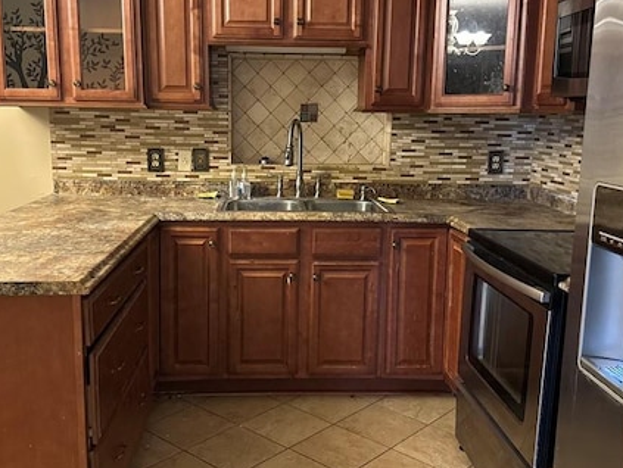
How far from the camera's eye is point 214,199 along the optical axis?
10.3 feet

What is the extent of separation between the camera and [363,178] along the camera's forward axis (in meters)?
3.32

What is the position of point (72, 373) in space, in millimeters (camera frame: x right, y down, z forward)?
(-637, 371, 1602)

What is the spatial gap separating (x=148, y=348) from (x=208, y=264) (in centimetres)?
46

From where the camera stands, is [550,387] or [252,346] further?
[252,346]

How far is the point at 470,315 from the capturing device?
2345 millimetres

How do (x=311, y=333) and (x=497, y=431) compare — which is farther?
(x=311, y=333)

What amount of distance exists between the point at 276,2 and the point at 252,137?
73 centimetres

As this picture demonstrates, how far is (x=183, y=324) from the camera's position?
2.82m

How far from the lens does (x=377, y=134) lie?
3.33 m

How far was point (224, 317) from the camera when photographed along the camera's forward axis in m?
2.83

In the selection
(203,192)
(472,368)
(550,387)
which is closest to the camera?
(550,387)

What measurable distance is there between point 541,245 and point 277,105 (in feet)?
5.47

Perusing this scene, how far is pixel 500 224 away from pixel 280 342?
1128 mm

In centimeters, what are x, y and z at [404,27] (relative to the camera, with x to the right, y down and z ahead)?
(44, -99, 291)

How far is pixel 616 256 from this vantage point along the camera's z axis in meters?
1.27

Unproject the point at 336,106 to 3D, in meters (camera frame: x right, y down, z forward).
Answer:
(0.13, -0.69, 3.27)

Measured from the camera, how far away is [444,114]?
10.5 ft

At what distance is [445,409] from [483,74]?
5.16 ft

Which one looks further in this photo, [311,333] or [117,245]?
[311,333]

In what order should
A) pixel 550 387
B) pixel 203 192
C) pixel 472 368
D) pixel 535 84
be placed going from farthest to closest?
pixel 203 192
pixel 535 84
pixel 472 368
pixel 550 387

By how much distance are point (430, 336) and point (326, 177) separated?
101 cm

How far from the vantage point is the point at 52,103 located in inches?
110
